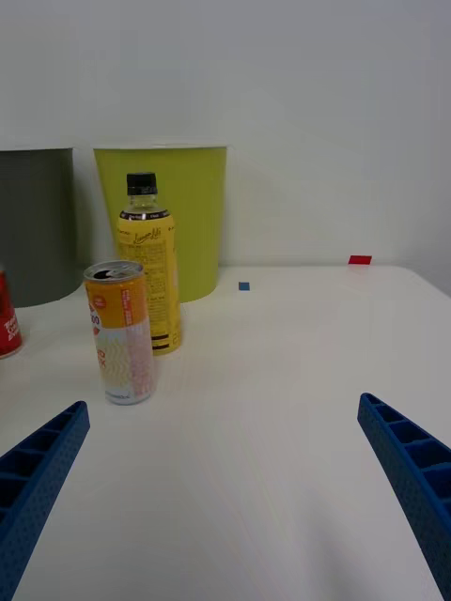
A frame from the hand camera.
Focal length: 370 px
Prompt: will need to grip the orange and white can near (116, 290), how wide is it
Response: 1.9 inches

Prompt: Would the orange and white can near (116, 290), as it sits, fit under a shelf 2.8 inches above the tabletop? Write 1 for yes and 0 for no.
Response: 0

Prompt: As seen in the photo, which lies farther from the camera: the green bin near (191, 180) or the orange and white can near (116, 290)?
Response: The green bin

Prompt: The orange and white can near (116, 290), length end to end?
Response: 5.4 inches

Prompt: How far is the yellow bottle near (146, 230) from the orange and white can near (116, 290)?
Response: 3.7 inches

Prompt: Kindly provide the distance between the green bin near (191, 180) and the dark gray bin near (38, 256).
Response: 10.0 inches

